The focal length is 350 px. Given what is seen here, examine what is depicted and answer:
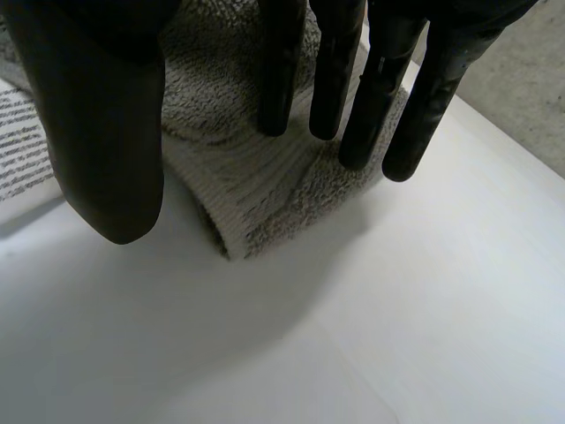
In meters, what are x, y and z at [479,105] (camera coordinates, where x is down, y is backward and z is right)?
(-0.161, -0.537, 0.312)

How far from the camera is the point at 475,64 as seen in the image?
525 mm

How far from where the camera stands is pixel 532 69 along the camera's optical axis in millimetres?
485

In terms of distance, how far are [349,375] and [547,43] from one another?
547 millimetres

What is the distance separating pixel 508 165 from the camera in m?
0.403

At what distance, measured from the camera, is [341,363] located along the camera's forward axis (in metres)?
0.153

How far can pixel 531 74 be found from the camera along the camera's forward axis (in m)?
0.487

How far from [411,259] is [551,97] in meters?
0.448

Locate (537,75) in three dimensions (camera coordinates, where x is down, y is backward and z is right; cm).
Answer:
(-18.7, -48.3, 36.2)

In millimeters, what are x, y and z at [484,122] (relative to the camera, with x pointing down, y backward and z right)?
(-128, -509, 302)

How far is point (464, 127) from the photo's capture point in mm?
431

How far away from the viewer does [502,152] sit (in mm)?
434

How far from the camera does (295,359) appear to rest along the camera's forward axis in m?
0.146

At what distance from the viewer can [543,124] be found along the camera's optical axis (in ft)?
1.621
